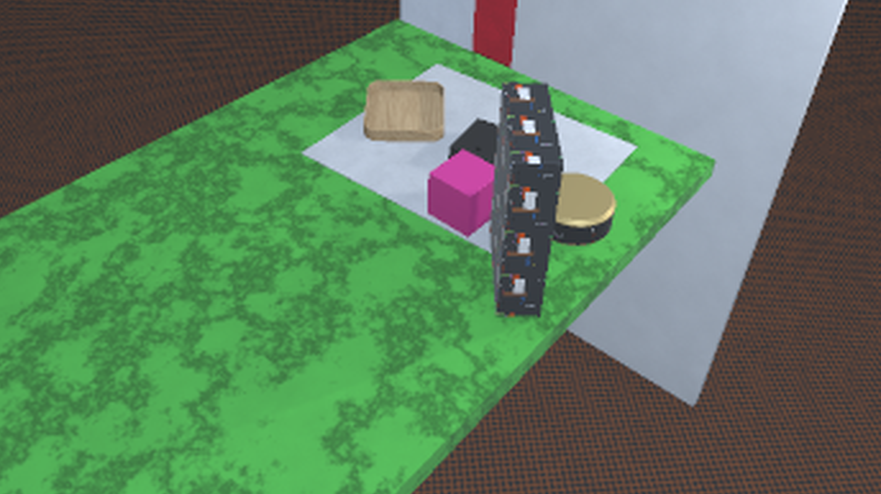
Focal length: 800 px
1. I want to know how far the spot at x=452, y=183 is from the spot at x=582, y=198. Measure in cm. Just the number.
14
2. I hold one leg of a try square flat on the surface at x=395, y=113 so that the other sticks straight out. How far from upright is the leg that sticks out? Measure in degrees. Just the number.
0
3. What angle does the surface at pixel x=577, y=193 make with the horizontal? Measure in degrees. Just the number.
0
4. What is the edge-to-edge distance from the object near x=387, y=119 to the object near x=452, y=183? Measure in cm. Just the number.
9
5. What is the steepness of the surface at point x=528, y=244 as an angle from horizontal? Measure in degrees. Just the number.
90
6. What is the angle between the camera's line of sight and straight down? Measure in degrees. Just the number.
46
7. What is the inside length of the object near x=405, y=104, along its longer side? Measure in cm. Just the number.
11
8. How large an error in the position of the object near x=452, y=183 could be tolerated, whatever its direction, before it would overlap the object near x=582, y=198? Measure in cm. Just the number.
3
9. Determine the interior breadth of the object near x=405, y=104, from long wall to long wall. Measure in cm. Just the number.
9
